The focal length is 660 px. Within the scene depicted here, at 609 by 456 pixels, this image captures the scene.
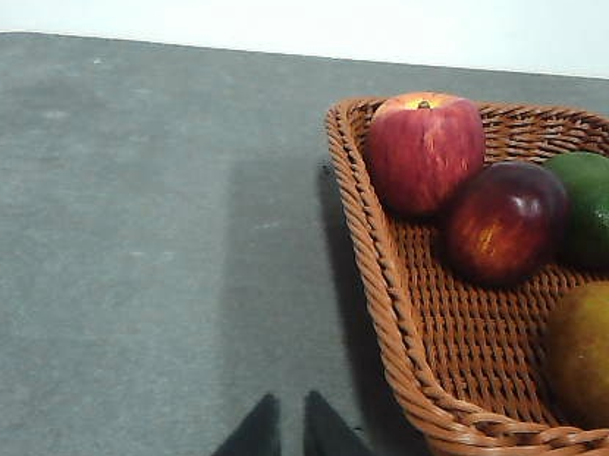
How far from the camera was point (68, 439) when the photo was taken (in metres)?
0.251

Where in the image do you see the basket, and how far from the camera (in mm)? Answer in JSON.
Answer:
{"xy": [401, 340], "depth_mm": 226}

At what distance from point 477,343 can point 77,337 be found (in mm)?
184

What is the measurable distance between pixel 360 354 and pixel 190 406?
0.084 metres

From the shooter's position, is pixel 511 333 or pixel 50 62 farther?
pixel 50 62

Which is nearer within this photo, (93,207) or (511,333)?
(511,333)

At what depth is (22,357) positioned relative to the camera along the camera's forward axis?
286 mm

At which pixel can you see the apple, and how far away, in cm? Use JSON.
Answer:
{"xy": [424, 153], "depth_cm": 36.7}

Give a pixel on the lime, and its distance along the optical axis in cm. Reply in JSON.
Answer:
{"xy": [602, 204], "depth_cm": 34.7}

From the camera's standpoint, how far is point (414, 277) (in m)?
0.352

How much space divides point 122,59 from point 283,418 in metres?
0.479

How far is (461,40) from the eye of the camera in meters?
0.719

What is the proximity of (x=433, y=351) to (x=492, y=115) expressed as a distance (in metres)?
0.199

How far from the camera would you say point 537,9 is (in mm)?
707

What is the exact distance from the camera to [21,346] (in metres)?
0.292

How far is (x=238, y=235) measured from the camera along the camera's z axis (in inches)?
15.36

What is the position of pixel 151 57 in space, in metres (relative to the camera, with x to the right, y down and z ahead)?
(-0.150, -0.167, 0.661)

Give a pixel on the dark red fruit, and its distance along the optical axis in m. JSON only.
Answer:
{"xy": [505, 219], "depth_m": 0.323}

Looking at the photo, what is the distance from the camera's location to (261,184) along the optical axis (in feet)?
1.474

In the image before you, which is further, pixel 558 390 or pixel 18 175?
pixel 18 175

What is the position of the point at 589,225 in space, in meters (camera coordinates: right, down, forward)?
(0.147, -0.001, 0.348)
